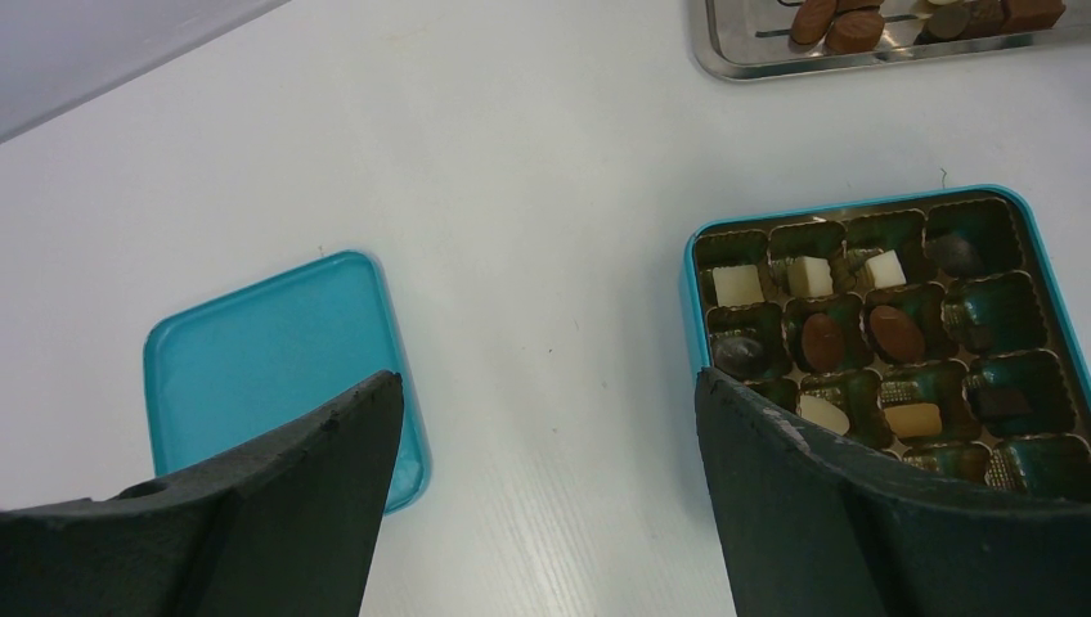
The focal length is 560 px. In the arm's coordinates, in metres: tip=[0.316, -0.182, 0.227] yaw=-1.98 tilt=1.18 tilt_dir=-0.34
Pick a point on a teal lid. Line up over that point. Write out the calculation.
Teal lid: at (266, 350)
Going straight down, the gripper lands at: (605, 434)
Error right in the picture: about -0.241 m
Error up in the picture: about 0.062 m
Picture right, in the arm's axes = (cos(yaw), sin(yaw)) = (cos(-1.98), sin(-1.98)) = (-0.398, -0.917)
Picture up, in the arm's axes = (-sin(yaw), cos(yaw)) = (0.917, -0.398)
Move = error right * picture right + error up * picture up = -0.241 * (-0.398, -0.917) + 0.062 * (0.917, -0.398) = (0.153, 0.196) m
Goal = tip + move = (0.316, -0.182) + (0.153, 0.196) = (0.469, 0.014) m
Length of the move = sqrt(0.153^2 + 0.196^2) = 0.249 m
Lined up before the move (within 0.02 m)? 0.249 >= 0.02, so no
